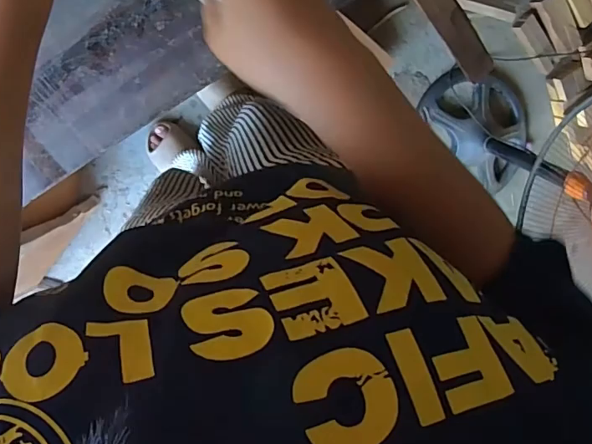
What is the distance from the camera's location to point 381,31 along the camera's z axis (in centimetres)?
129.2

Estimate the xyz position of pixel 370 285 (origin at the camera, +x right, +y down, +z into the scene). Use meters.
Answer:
(0.032, 0.026, 0.215)

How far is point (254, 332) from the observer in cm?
19.8

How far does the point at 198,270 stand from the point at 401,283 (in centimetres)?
9.7

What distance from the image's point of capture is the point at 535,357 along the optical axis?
20.9 centimetres

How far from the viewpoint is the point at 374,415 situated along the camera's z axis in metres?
0.179

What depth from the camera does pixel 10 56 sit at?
9.19 inches

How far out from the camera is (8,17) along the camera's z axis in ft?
0.743

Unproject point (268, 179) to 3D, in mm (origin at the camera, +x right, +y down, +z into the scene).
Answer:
(-22, -34, 408)

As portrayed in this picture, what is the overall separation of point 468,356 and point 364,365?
0.152 ft

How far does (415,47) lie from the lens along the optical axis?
4.446ft

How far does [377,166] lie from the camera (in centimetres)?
28.9

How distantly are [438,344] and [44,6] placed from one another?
26.7 centimetres

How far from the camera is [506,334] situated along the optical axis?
0.218m

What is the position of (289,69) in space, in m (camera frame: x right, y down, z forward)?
(-0.001, -0.081, 0.269)

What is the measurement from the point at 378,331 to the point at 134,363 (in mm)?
95
